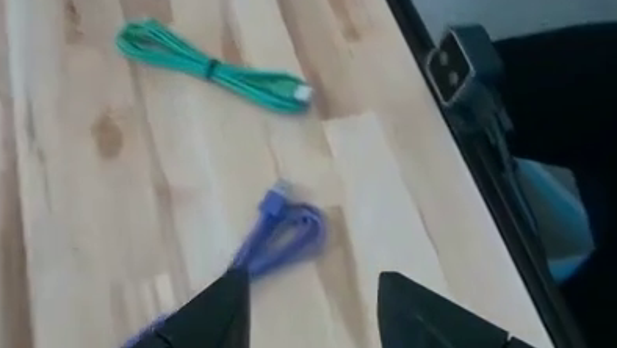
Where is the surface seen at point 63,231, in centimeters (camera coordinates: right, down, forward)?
(-16.6, 3.8, 32.8)

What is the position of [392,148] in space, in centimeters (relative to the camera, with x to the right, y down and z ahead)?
(6.2, -1.9, 39.3)

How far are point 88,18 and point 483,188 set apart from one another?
0.343m

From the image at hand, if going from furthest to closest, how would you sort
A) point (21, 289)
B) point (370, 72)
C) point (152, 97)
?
point (370, 72) > point (152, 97) > point (21, 289)

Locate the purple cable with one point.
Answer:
(281,234)

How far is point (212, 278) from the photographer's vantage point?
1.072 ft

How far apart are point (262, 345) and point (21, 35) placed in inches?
12.36

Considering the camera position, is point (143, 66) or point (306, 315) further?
point (143, 66)

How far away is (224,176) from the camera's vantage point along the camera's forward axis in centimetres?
36.4

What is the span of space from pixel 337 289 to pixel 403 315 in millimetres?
252

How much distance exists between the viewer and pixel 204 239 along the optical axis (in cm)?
33.9

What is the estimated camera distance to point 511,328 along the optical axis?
1.108 ft

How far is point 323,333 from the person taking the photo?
0.319m

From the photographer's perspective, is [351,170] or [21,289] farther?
[351,170]

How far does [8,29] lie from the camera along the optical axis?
0.402m

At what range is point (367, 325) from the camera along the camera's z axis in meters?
0.326

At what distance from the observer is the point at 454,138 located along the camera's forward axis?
40.7 cm

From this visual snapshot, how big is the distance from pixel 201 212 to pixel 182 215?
0.043 feet
